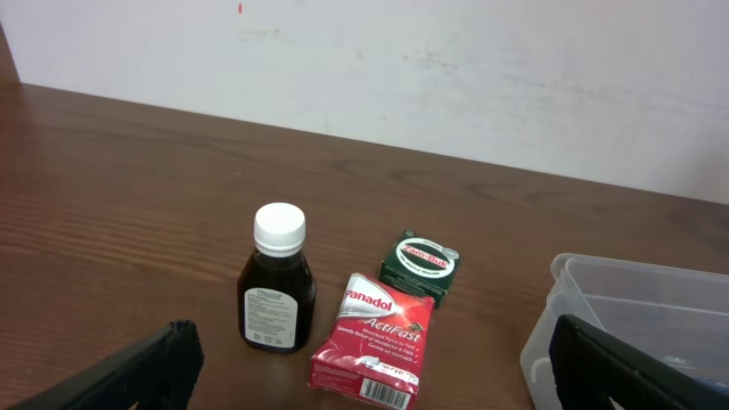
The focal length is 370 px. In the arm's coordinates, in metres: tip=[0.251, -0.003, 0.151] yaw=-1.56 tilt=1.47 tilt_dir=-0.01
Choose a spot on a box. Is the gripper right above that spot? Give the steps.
Box: pixel (418, 267)
Where the gripper would land: below the image
Offset right in the image ≈ 0.072 m
Offset up in the image ≈ 0.189 m
Image right, in the arm's axes = (cos(yaw), sin(yaw)) = (cos(-1.56), sin(-1.56)) = (0.011, -1.000)
Image up, in the arm's axes = (-sin(yaw), cos(yaw)) = (1.000, 0.011)
Move = offset right · image right + offset up · image up = 0.072 · (0.011, -1.000) + 0.189 · (1.000, 0.011) = (0.190, -0.070) m
Target = tip + move = (0.251, -0.003) + (0.190, -0.070) = (0.441, -0.073) m
Distance to move = √(0.190² + (-0.070)²) = 0.202 m
Lined up (within 0.02 m)? 0.202 ≥ 0.02, so no
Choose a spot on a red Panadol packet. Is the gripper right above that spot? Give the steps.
Red Panadol packet: pixel (368, 359)
Where the gripper would land: below the image
Offset right in the image ≈ 0.026 m
Offset up in the image ≈ 0.086 m
Image right, in the arm's axes = (cos(yaw), sin(yaw)) = (cos(-1.56), sin(-1.56)) = (0.011, -1.000)
Image up, in the arm's axes = (-sin(yaw), cos(yaw)) = (1.000, 0.011)
Move = offset right · image right + offset up · image up = 0.026 · (0.011, -1.000) + 0.086 · (1.000, 0.011) = (0.086, -0.025) m
Target = tip + move = (0.251, -0.003) + (0.086, -0.025) = (0.337, -0.028) m
Distance to move = √(0.086² + (-0.025)²) = 0.090 m
Lined up (within 0.02 m)? 0.090 ≥ 0.02, so no
